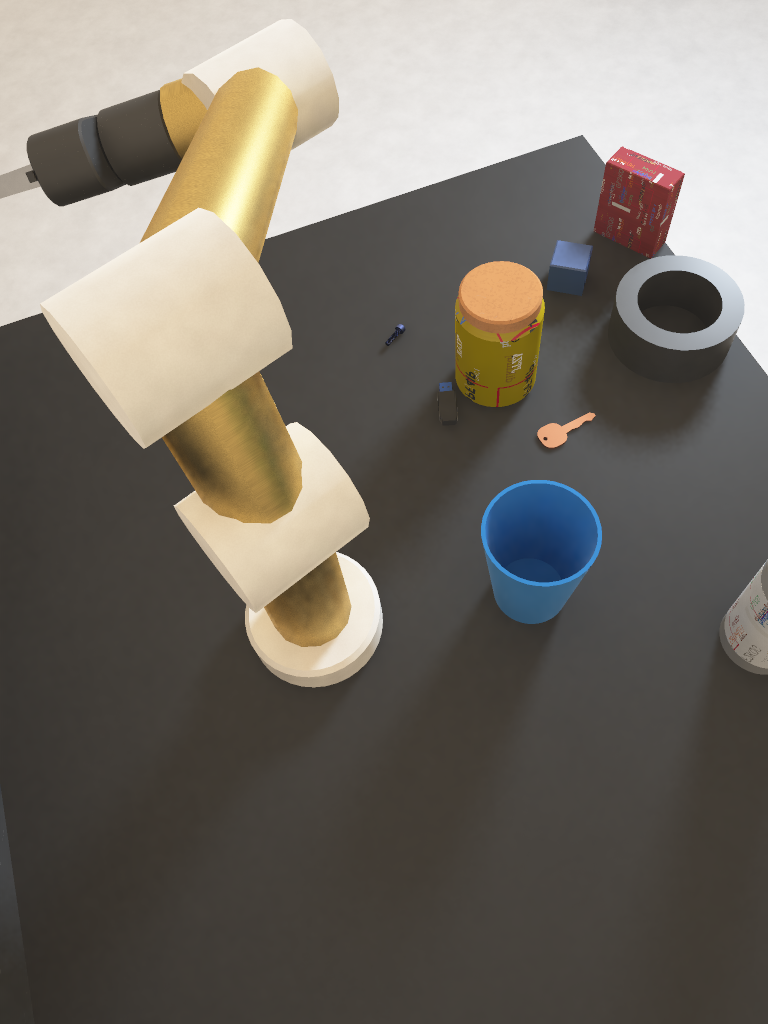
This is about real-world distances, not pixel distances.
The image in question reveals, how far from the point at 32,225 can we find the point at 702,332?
1.859 metres

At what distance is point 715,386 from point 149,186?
1.769 meters

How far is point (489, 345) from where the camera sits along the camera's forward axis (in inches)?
27.81

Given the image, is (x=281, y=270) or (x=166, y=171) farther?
(x=281, y=270)

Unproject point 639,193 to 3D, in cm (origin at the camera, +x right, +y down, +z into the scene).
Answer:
(24.7, -30.8, 80.9)

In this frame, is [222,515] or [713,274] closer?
[222,515]

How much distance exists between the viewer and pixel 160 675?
69.0 centimetres

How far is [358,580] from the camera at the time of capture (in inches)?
26.69

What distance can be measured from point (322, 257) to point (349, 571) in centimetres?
38.9

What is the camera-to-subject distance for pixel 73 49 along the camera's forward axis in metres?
2.431

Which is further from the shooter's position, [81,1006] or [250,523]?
[81,1006]

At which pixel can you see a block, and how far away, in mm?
(569,267), 817 mm

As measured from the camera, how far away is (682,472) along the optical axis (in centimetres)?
74.1

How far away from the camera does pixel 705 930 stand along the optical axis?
57.3 cm

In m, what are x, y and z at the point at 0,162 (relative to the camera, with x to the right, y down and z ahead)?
(-1.015, -0.925, 2.217)

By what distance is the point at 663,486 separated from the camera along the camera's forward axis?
0.736 m

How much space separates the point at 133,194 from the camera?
83.35 inches

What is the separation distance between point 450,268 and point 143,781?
57.6 centimetres
